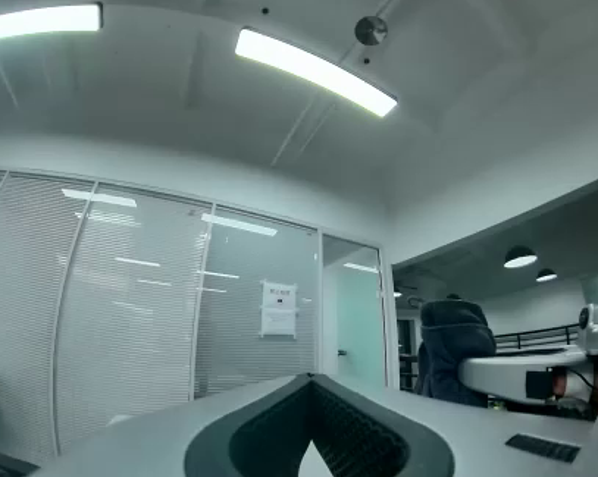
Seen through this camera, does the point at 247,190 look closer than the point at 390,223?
Yes

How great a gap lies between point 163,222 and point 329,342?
80.89 inches

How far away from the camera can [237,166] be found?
237.9 cm

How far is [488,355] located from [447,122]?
129.00 inches

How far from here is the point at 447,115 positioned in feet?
7.894

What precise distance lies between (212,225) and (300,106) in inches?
68.53

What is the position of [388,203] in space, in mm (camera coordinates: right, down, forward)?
(1337, -554, 3213)

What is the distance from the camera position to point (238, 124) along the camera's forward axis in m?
2.630

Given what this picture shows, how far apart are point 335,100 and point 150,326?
2.505 metres

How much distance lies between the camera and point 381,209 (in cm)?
319.1

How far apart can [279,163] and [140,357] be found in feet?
7.896

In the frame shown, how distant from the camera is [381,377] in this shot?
222.1 centimetres

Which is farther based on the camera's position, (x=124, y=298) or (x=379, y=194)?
(x=379, y=194)

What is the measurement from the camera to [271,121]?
269.1cm

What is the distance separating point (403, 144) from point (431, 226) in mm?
1270

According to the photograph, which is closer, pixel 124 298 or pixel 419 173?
pixel 124 298

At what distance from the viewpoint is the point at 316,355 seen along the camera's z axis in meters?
1.925

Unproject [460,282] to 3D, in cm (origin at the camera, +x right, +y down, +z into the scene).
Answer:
(388.5, 95.9, 452.4)

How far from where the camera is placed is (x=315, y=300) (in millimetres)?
2161

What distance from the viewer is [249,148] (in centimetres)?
254.0

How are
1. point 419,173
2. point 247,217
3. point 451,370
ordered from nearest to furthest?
point 451,370 → point 247,217 → point 419,173

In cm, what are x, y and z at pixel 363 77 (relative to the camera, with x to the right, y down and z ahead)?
(45.9, -121.3, 146.2)

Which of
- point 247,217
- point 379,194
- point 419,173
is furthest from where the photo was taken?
point 379,194
